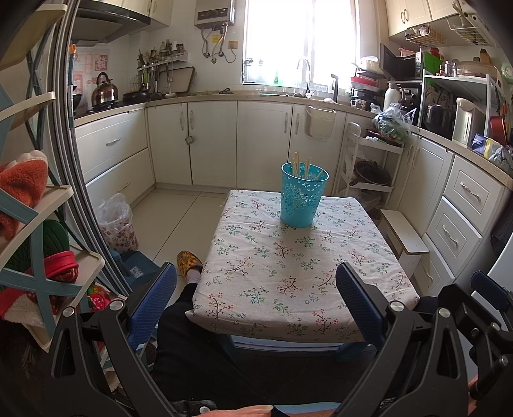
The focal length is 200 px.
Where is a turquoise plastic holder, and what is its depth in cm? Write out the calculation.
Pixel: (301, 194)
Edge pixels: (281, 194), (320, 198)
Span in the image = sqrt((320 - 281)^2 + (198 - 194)^2) = 39 px
Physical span: about 10.6 cm
Distance = focal length * physical span / span in the image = 200 * 10.6 / 39 = 54.4 cm
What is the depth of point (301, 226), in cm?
55.8
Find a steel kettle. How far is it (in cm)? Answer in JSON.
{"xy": [105, 91], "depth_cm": 94.5}
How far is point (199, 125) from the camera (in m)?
1.270
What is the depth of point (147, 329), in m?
0.069
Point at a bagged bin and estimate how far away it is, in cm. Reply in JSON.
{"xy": [113, 215], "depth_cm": 82.7}
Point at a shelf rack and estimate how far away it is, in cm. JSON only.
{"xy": [353, 128], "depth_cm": 101.0}
